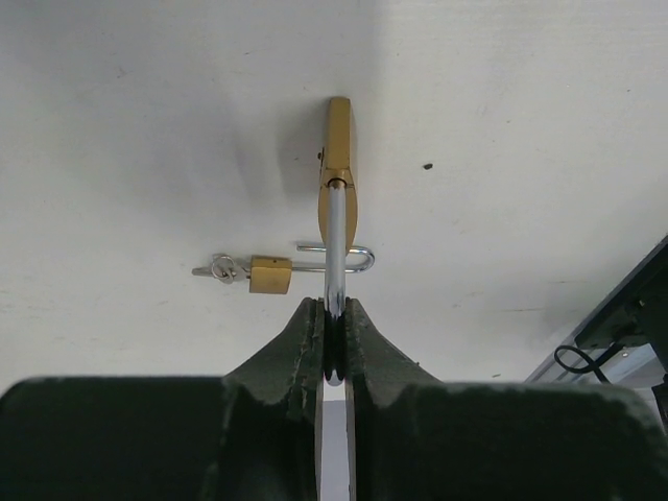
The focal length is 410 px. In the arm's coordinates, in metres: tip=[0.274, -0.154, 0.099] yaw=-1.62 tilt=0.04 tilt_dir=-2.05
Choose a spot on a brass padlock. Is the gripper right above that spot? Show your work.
Brass padlock: pixel (269, 271)
Going straight down, the gripper lands at: (332, 232)
Gap right in the image ≈ -0.040 m
Gap up in the image ≈ -0.083 m
Image right, in the arm's axes = (cos(yaw), sin(yaw)) = (cos(-1.62), sin(-1.62)) = (-0.049, -0.999)
Image up, in the arm's axes = (-sin(yaw), cos(yaw)) = (0.999, -0.049)
Move = gap right × image right + gap up × image up = -0.040 × (-0.049, -0.999) + (-0.083) × (0.999, -0.049) = (-0.081, 0.044) m
New position = tip + move = (0.274, -0.154) + (-0.081, 0.044) = (0.193, -0.110) m
Distance to move = √((-0.081)² + 0.044²) = 0.092 m
Lined up (within 0.02 m)? 0.092 ≥ 0.02, so no
